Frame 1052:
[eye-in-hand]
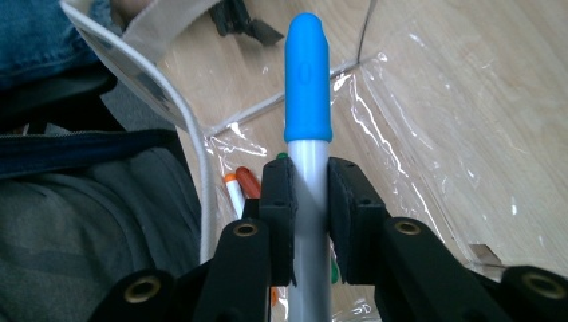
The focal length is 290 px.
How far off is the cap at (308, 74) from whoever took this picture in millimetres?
118 mm

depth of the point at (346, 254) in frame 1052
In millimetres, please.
81 mm

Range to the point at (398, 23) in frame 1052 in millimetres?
335 mm

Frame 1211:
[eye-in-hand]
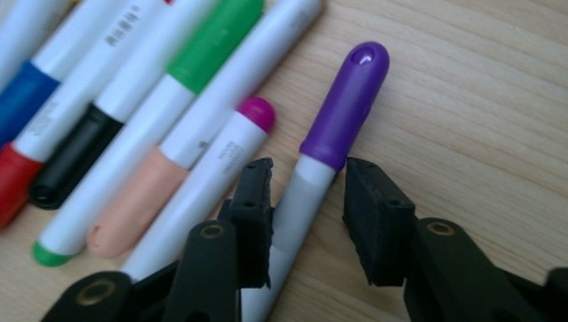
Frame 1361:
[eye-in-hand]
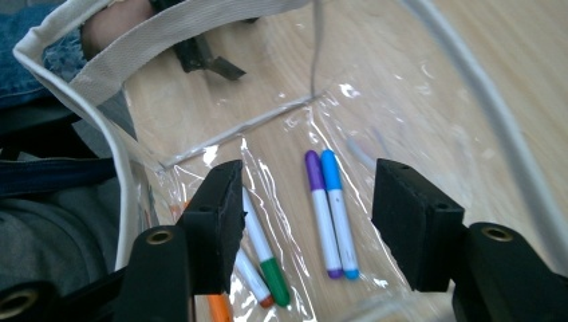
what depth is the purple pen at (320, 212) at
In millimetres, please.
300 mm

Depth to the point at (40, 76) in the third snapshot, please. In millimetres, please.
139 mm

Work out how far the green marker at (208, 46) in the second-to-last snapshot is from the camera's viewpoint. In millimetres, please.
108 mm

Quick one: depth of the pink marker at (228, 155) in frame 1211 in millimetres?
105 mm

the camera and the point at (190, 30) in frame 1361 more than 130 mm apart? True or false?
true

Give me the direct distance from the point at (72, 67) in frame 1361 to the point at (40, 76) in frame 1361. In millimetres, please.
254 mm

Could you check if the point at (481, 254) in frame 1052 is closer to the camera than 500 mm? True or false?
true

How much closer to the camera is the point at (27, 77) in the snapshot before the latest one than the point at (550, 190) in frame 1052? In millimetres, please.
162 mm

